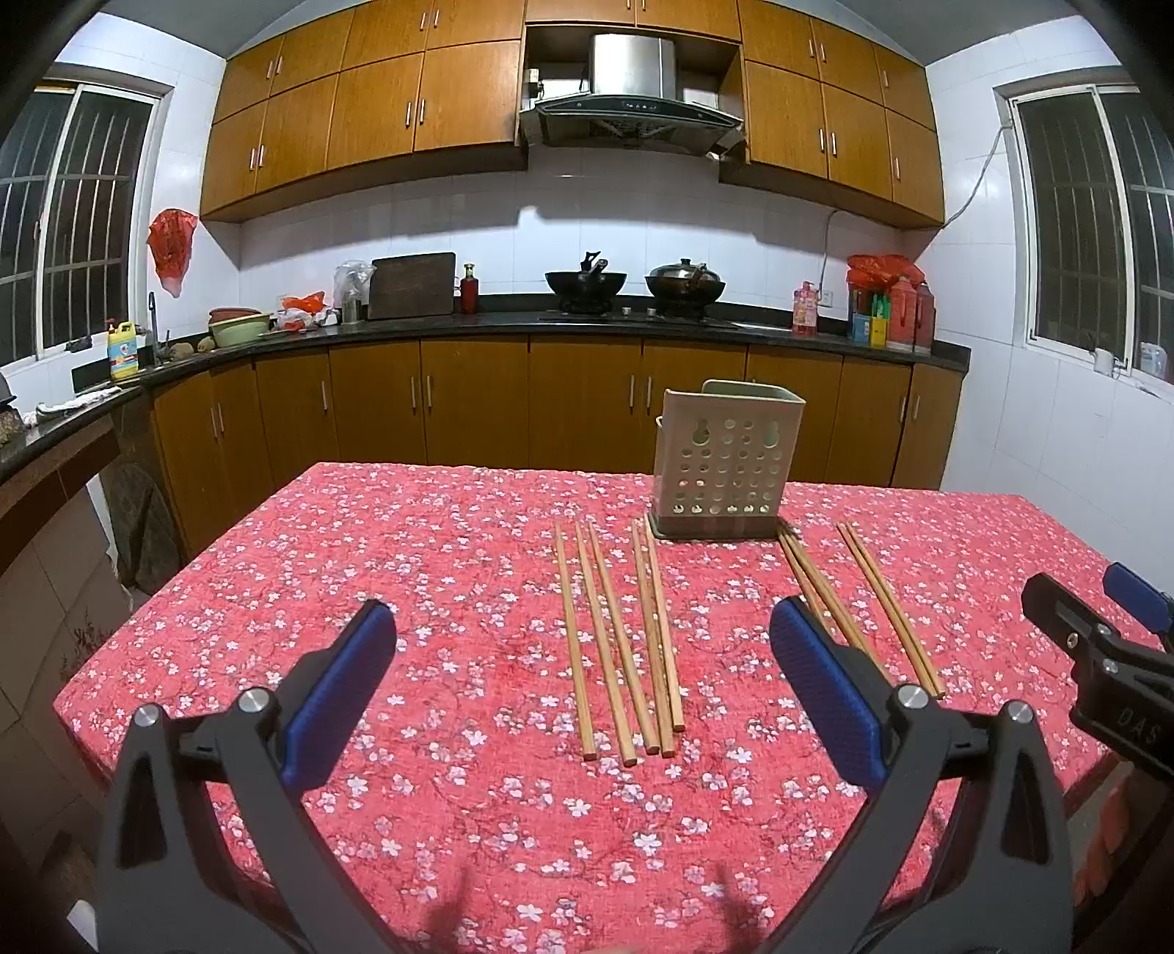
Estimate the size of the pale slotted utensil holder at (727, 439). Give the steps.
True size ≈ 15.6 cm
Edges: (720, 538), (733, 381)
Size in the image = sqrt((733 - 720)^2 + (538 - 381)^2) = 158 px
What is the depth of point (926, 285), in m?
1.581
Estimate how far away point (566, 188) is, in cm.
170.7
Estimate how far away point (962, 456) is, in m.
1.525
